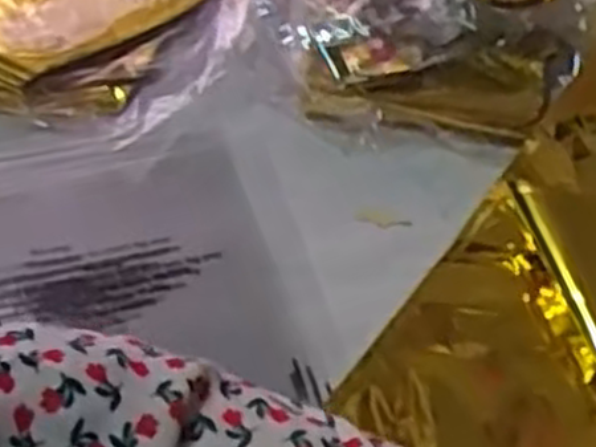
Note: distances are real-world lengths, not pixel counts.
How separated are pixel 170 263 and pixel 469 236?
0.504 ft

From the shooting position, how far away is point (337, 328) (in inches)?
19.36

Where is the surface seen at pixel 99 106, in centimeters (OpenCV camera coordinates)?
(-10.7, -6.3, 54.7)

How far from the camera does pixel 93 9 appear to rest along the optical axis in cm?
56.3

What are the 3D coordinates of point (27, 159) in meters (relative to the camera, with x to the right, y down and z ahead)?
(-0.139, -0.033, 0.519)

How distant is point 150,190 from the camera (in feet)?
1.722

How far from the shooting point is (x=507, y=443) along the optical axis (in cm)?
47.0

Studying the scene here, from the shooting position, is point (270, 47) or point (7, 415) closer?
point (7, 415)

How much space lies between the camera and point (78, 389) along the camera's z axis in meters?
0.288

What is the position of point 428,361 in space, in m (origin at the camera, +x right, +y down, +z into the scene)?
(0.062, 0.065, 0.488)

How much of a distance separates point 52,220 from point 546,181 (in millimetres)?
254

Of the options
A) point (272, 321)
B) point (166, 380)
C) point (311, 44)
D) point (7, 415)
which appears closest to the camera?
point (7, 415)

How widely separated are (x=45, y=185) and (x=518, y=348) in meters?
0.248

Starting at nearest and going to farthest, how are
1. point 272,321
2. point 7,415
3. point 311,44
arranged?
point 7,415, point 272,321, point 311,44

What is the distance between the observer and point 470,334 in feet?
1.639

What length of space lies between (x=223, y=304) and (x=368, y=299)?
2.83 inches

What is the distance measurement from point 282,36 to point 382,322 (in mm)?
161

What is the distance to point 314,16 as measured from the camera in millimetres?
533

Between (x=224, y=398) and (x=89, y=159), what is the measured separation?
0.237 metres

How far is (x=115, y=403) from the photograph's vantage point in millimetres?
293

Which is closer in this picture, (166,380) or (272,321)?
(166,380)

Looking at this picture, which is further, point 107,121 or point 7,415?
point 107,121

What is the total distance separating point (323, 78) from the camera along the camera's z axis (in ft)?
1.781
